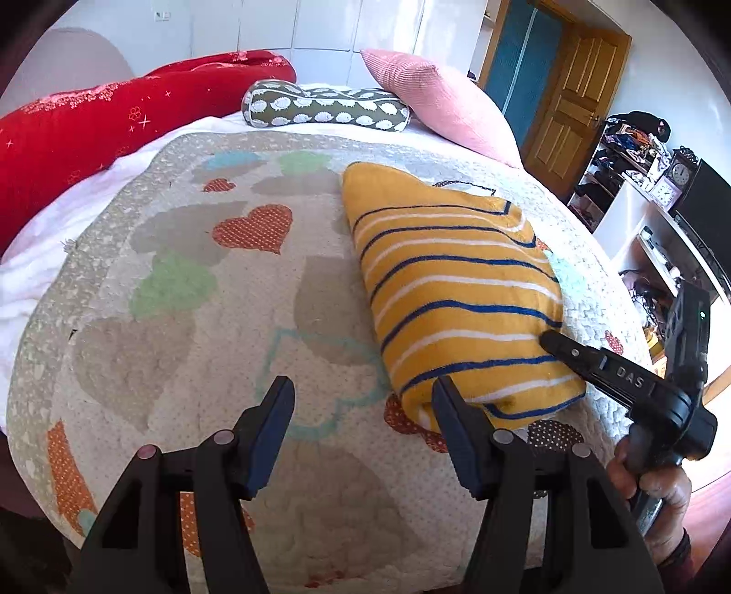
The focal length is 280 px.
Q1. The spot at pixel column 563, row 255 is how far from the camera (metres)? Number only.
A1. 0.358

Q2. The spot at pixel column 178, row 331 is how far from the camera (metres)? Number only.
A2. 0.189

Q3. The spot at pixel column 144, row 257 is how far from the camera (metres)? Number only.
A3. 0.233

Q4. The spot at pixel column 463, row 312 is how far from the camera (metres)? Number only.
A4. 0.165

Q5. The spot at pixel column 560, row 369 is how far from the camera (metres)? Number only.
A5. 0.168

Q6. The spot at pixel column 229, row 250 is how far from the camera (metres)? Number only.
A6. 0.258

